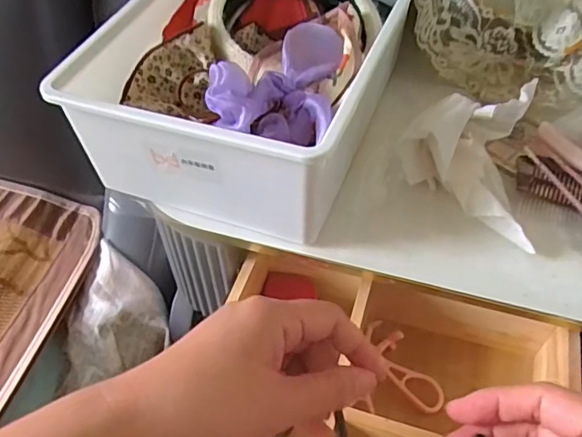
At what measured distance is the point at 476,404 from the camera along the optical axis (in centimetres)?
25.7

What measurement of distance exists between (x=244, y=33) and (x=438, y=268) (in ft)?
0.772

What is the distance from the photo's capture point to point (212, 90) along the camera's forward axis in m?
0.340

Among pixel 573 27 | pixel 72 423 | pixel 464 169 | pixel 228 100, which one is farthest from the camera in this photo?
pixel 573 27

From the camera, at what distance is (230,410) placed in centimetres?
22.9

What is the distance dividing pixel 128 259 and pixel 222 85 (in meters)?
0.317

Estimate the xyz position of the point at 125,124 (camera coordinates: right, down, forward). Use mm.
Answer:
(-111, -63, 360)

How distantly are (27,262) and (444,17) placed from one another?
0.502 metres

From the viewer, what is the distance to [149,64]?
0.407 metres

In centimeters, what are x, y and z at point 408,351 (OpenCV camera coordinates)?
(10.3, 11.8, 47.4)

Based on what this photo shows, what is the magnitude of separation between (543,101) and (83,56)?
390 millimetres

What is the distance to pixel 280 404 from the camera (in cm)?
24.0

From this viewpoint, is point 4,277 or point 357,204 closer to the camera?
point 357,204

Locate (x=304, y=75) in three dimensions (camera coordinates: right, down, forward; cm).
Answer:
(0.9, -10.0, 37.4)

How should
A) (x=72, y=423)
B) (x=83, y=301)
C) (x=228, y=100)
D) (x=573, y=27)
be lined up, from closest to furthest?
(x=72, y=423) < (x=228, y=100) < (x=573, y=27) < (x=83, y=301)

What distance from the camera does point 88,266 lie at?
0.589m

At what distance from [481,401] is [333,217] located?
0.619 feet

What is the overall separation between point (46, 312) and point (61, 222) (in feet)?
0.407

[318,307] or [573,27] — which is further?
[573,27]

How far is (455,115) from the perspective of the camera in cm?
39.6

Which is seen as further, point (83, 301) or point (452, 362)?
point (83, 301)

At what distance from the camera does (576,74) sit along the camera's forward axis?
1.536 ft

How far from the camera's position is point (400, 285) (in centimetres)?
45.6
